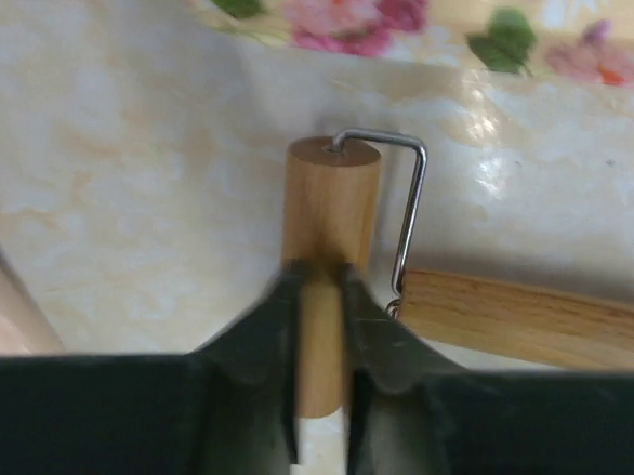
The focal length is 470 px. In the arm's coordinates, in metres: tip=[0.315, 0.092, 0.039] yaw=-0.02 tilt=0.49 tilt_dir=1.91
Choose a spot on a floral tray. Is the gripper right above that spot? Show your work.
Floral tray: pixel (630, 21)
Where the gripper would land: (321, 276)
Error right in the image ~ 0.082 m
Error up in the image ~ 0.075 m
Image right, in the arm's axes = (cos(yaw), sin(yaw)) = (cos(-0.02), sin(-0.02)) = (1.000, -0.020)
Image up, in the arm's axes = (-sin(yaw), cos(yaw)) = (0.020, 1.000)
Move = error right * image right + error up * image up = 0.082 * (1.000, -0.020) + 0.075 * (0.020, 1.000) = (0.084, 0.073) m
Goal = tip + move = (0.315, 0.092) + (0.084, 0.073) = (0.399, 0.165) m
Distance to move = sqrt(0.084**2 + 0.073**2) = 0.111 m
Lined up (within 0.02 m)? 0.111 >= 0.02, so no
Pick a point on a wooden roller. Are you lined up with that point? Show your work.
Wooden roller: pixel (331, 177)
Where the gripper would land: (321, 276)
Error right in the image ~ 0.002 m
Error up in the image ~ 0.033 m
Image right, in the arm's axes = (cos(yaw), sin(yaw)) = (cos(-0.02), sin(-0.02)) = (1.000, -0.020)
Image up, in the arm's axes = (-sin(yaw), cos(yaw)) = (0.020, 1.000)
Move = error right * image right + error up * image up = 0.002 * (1.000, -0.020) + 0.033 * (0.020, 1.000) = (0.003, 0.033) m
Goal = tip + move = (0.315, 0.092) + (0.003, 0.033) = (0.318, 0.125) m
Distance to move = sqrt(0.003**2 + 0.033**2) = 0.033 m
Lined up (within 0.02 m)? 0.033 >= 0.02, so no
